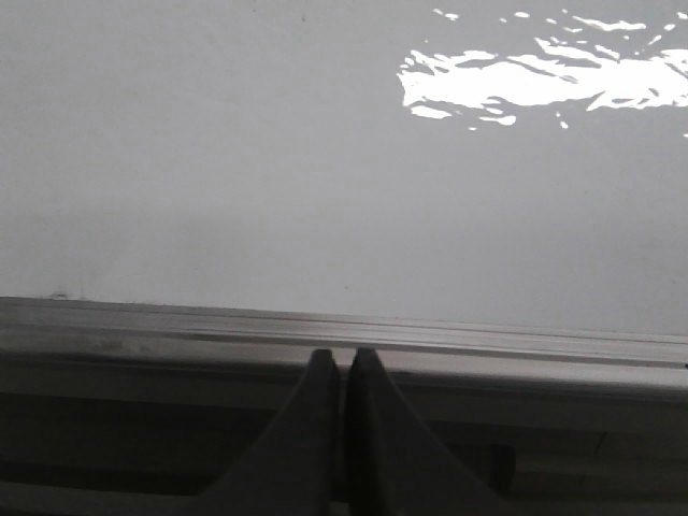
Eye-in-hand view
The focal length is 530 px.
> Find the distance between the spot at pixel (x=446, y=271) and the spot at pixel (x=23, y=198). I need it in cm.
Roughly 16.0 cm
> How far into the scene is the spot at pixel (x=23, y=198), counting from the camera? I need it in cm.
Roughly 20.1 cm
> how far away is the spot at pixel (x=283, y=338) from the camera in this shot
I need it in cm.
Roughly 18.7 cm
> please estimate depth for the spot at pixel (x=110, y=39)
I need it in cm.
Roughly 20.9 cm
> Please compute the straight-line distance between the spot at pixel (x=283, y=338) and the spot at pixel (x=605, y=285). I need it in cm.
Roughly 11.4 cm
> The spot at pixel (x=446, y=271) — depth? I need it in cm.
Roughly 18.9 cm
